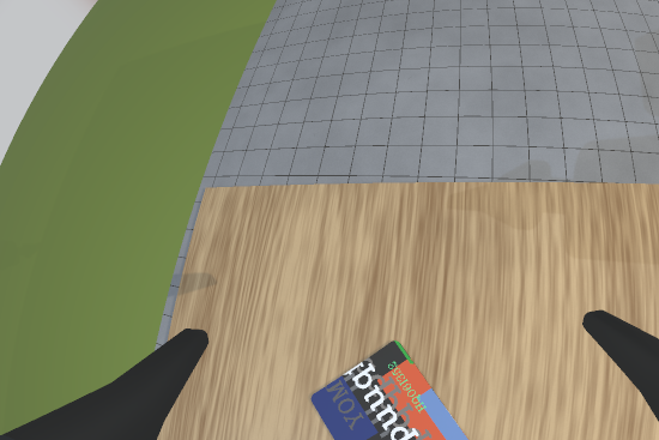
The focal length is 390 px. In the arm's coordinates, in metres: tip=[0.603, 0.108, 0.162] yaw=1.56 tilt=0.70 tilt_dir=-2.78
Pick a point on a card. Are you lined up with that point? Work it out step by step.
Card: pixel (400, 433)
Spot straight below the gripper: (442, 354)
Offset right in the picture ≈ -0.021 m
Offset up in the picture ≈ -0.036 m
Picture right, in the arm's axes = (cos(yaw), sin(yaw)) = (cos(1.56), sin(1.56)) = (0.011, 1.000)
Picture up, in the arm's axes = (-sin(yaw), cos(yaw)) = (-1.000, 0.011)
Move = offset right · picture right + offset up · picture up = -0.021 · (0.011, 1.000) + (-0.036) · (-1.000, 0.011) = (0.036, -0.021) m
Target = tip + move = (0.603, 0.108) + (0.036, -0.021) = (0.639, 0.087) m
Length of the move = √(0.036² + (-0.021)²) = 0.042 m
Lined up (within 0.02 m)? 0.042 ≥ 0.02, so no
